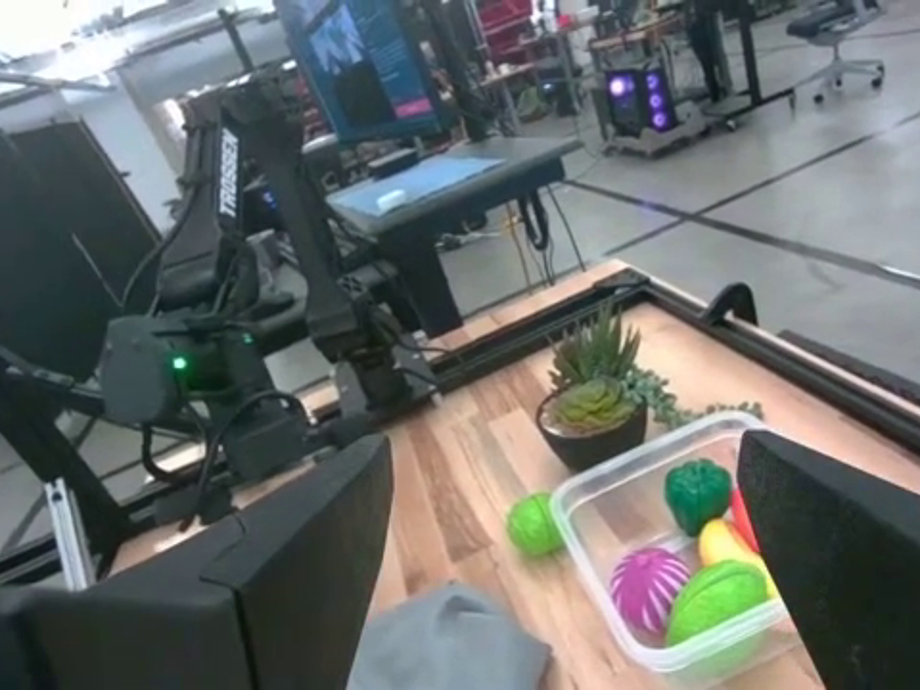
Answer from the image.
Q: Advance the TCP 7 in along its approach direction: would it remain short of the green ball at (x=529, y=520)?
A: yes
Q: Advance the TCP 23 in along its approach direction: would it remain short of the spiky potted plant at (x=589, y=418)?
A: no
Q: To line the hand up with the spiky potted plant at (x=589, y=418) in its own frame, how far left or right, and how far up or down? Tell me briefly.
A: Move 0.057 m to the right and 0.186 m down.
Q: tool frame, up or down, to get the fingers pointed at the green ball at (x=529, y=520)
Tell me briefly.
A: Shift down.
